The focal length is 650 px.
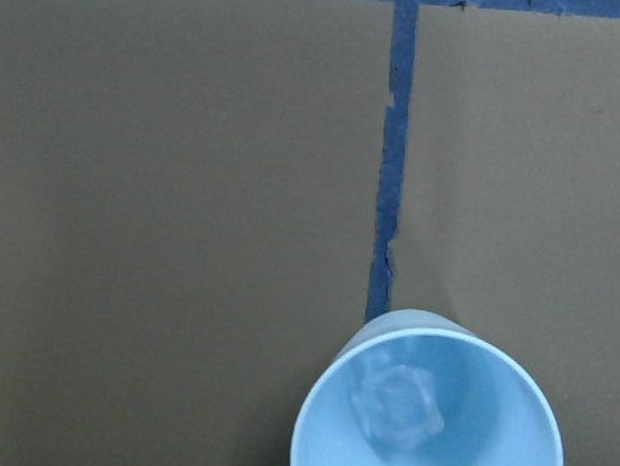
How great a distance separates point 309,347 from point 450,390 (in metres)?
0.06

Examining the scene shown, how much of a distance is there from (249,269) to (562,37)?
0.513 ft

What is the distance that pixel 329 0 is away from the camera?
0.848ft

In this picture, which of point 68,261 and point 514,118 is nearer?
point 514,118

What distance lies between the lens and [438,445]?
0.846ft

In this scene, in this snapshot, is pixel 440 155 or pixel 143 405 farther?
pixel 143 405

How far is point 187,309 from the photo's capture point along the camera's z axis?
0.28 meters

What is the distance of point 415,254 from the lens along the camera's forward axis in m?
0.26

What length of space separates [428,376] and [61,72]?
0.19 m

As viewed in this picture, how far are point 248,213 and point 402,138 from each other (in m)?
0.07

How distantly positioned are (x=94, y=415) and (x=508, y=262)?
0.600 feet

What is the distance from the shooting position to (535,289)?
260 mm

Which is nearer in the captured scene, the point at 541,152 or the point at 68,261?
the point at 541,152

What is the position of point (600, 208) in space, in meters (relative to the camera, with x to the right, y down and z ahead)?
(0.116, -0.009, 0.255)

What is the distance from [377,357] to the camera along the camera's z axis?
26.4 centimetres

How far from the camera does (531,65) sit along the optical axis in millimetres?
253

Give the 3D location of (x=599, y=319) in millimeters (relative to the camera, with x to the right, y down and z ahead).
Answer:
(116, 35, 259)

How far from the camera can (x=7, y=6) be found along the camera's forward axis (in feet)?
0.89

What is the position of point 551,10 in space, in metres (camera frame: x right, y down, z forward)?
(0.095, -0.088, 0.250)

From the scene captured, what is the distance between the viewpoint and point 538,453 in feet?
0.65

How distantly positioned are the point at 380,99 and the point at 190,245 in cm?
9.8
